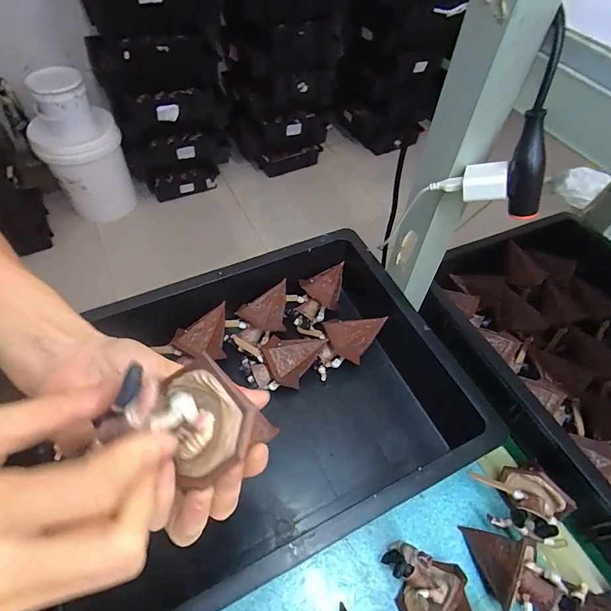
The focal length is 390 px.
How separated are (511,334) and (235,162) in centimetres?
152.9

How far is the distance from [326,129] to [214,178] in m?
0.540

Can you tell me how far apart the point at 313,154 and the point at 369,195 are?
328 mm

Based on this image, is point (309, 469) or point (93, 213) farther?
point (93, 213)

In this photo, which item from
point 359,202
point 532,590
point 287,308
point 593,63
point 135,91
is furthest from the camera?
point 359,202

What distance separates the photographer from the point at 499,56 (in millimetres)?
257

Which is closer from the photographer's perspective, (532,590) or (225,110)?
(532,590)

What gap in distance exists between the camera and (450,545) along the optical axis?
0.393 meters

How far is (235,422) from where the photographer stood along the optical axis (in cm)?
19.8

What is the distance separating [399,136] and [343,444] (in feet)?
5.911

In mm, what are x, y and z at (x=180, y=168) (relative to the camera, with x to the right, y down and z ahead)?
(-526, -583, 1666)

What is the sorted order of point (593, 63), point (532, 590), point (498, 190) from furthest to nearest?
point (532, 590) > point (498, 190) > point (593, 63)

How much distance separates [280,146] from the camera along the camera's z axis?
1.705 meters

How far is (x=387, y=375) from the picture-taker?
1.609ft

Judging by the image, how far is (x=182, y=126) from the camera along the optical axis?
1.592 metres

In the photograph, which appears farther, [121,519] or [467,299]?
[467,299]

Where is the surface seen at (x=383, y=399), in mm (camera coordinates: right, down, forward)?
(95, 114, 475)

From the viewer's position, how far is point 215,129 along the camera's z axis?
1.617 meters

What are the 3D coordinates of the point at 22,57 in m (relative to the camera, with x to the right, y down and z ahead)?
(-1.001, -0.879, 1.401)

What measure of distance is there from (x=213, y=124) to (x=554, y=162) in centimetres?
131.1

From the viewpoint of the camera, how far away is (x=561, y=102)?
26.7 centimetres

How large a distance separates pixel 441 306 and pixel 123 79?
5.026ft

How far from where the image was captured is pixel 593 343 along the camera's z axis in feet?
1.676
